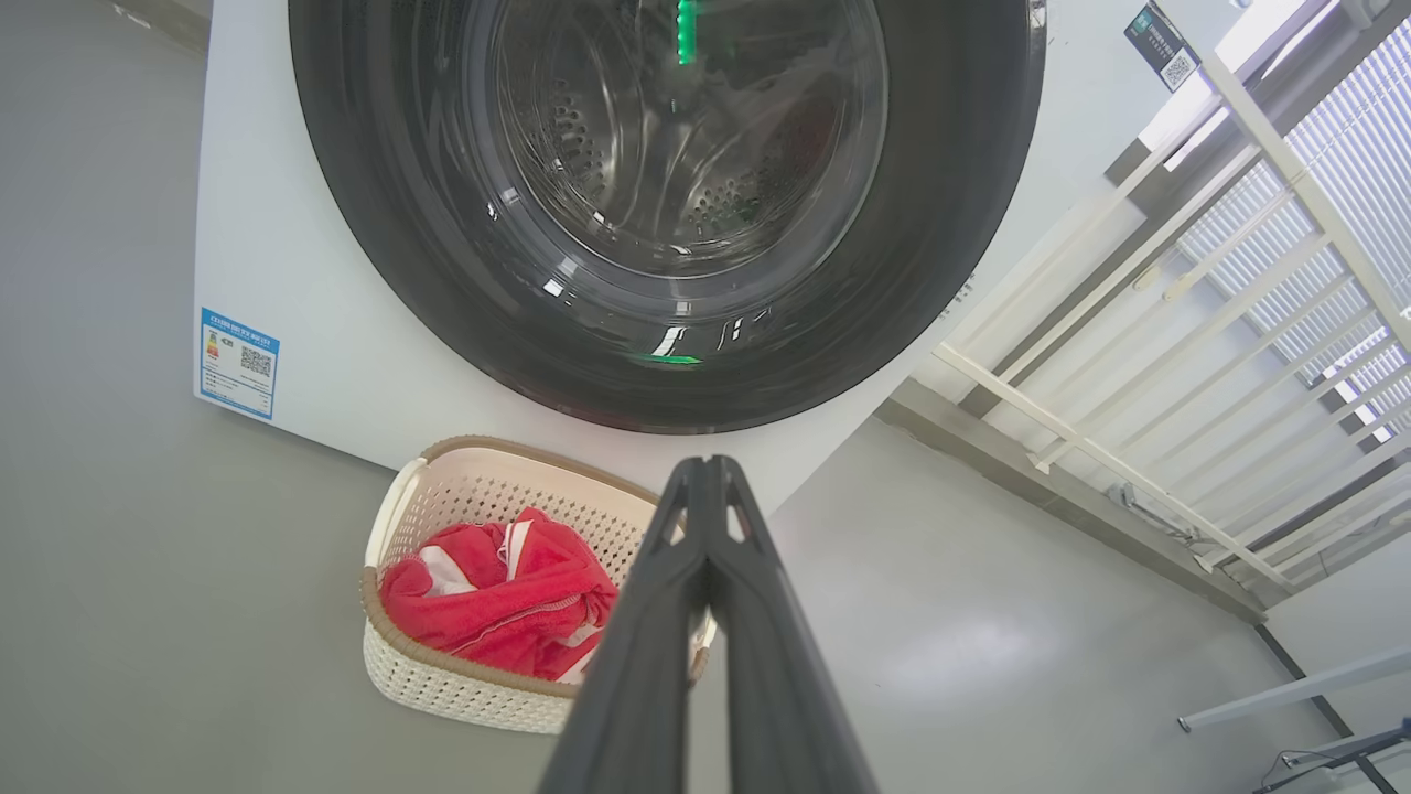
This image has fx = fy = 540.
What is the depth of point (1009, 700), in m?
0.85
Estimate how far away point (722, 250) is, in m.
0.47
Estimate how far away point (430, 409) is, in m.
0.52
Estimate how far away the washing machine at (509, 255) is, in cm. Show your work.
Physical span: about 61.4 cm
Edges: (196, 255), (981, 255)
Span in pixels = 981 - 196 = 785 px
Distance from the camera = focal length * physical span / span in pixels = 540 * 61.4 / 785 = 42.2 cm
